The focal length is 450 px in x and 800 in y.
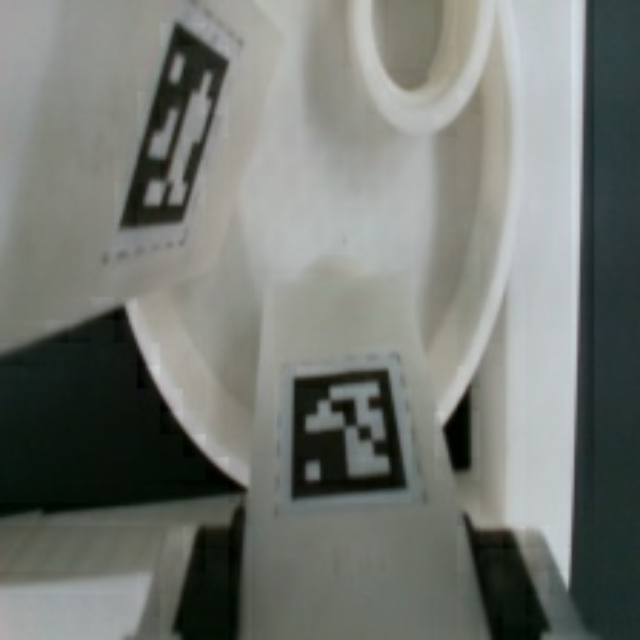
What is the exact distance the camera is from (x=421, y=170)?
0.452 ft

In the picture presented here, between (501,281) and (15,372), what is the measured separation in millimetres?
158

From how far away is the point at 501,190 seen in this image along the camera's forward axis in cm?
12.4

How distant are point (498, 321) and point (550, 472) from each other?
0.094ft

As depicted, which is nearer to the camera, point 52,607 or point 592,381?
point 52,607

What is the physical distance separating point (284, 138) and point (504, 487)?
0.289ft

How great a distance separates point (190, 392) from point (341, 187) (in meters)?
0.059

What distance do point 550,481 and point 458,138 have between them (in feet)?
0.203

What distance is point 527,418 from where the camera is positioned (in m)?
0.128

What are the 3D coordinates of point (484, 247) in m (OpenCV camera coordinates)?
(0.045, -0.011, 0.129)

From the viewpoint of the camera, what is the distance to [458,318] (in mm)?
133

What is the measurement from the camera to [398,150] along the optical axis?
0.456ft

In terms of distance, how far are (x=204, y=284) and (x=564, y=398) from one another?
0.347 feet

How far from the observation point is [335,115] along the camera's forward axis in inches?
5.51

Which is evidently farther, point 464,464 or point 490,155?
point 464,464

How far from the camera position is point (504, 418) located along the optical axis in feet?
0.425

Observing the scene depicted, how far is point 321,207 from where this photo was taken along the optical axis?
141 millimetres

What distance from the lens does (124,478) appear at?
160mm

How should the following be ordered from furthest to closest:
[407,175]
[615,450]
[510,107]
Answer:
[615,450], [407,175], [510,107]

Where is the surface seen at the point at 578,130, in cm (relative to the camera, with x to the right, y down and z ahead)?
(6.7, -2.7, 11.9)

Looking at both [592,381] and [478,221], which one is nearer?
[478,221]

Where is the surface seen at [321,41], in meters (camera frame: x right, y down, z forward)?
(-0.001, -0.047, 0.137)

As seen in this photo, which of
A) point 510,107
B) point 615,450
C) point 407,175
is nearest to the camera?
point 510,107
